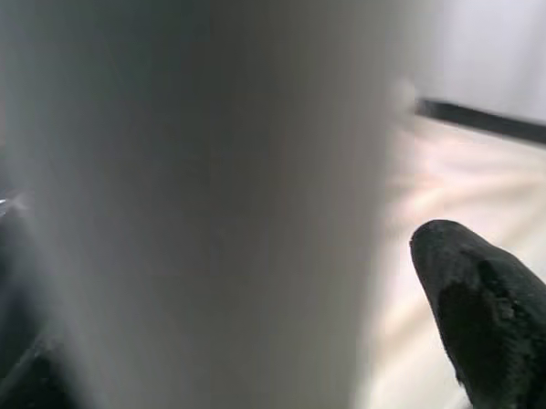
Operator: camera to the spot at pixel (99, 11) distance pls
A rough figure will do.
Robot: 0.09m
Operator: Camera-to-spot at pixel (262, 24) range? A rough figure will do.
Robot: 0.09m
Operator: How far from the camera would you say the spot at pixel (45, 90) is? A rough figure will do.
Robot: 0.10m
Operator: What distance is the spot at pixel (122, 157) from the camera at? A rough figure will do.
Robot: 0.09m
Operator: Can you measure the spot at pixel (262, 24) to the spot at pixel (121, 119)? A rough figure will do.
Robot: 0.04m
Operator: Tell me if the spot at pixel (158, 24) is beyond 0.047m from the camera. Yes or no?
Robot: yes
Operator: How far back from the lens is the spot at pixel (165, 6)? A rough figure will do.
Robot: 0.08m
